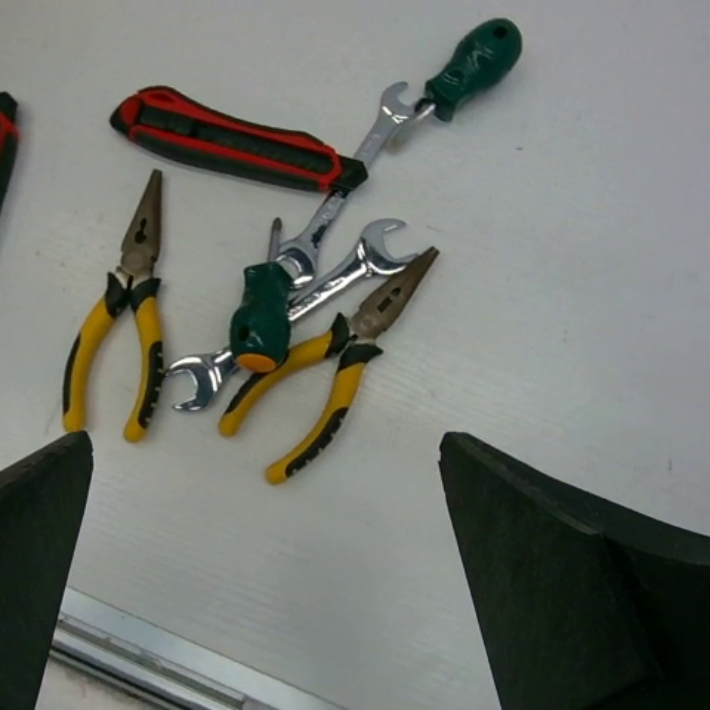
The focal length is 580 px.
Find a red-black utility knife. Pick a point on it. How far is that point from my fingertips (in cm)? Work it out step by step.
Where the fingertips would meet: pixel (262, 450), depth ≈ 14.9 cm
Red-black utility knife: pixel (160, 119), depth ≈ 34.4 cm
Ahead = object depth - fingertip depth = 34.4 - 14.9 = 19.5 cm
Right of the fingertips ≈ -6.3 cm
Down from the fingertips ≈ -16.6 cm
Distance = sqrt(ahead^2 + right^2 + down^2) = sqrt(19.5^2 + (-6.3)^2 + (-16.6)^2) = 26.4 cm
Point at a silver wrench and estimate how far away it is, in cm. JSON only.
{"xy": [370, 259], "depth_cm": 33.9}
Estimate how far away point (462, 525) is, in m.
0.133
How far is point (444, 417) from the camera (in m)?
0.327
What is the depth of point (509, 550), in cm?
10.7
